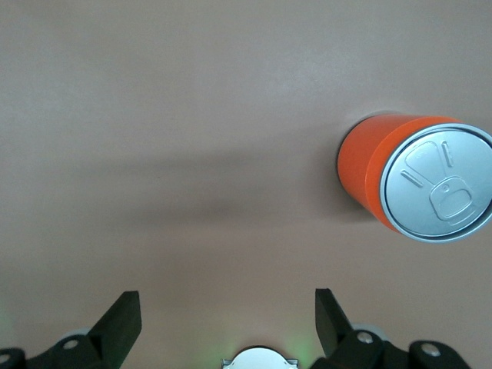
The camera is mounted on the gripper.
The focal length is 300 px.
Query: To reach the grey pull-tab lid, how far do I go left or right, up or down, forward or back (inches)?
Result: Right 10.3 inches, then up 1.5 inches, then forward 9.1 inches.
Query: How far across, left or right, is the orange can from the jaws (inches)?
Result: Right 9.1 inches.
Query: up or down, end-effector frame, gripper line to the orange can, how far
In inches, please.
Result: Up 2.2 inches.
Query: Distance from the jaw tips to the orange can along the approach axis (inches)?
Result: ~9.2 inches.
